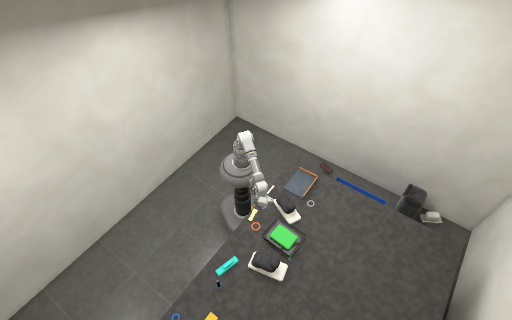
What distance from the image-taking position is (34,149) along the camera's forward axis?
7.331 feet

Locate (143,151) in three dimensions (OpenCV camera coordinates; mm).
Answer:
(-1165, -88, 3171)

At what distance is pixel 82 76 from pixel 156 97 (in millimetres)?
772

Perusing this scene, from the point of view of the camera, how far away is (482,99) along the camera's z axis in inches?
92.30

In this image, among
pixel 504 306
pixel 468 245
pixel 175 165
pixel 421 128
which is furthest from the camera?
pixel 175 165

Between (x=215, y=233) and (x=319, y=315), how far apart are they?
1.50 metres

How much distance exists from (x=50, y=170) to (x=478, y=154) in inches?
139.53

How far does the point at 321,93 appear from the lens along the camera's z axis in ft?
10.61

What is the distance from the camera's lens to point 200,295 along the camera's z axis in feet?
6.89

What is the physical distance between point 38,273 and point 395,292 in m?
2.99

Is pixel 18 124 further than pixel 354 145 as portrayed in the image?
No

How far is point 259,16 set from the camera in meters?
3.08

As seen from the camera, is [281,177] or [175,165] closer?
[281,177]

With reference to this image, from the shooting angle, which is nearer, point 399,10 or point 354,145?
point 399,10

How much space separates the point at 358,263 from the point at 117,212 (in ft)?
8.05

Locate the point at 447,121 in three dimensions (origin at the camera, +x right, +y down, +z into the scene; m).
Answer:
(1.636, -0.329, 2.617)

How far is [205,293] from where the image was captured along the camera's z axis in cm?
210.9

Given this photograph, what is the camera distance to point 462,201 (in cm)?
304.2

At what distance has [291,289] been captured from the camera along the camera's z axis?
2.12 metres

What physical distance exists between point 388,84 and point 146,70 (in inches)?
85.12

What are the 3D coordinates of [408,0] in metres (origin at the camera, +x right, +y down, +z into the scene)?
(1.105, -1.156, 2.219)

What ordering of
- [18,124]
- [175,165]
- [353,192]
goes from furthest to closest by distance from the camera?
[175,165] → [353,192] → [18,124]

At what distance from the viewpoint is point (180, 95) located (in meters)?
3.25
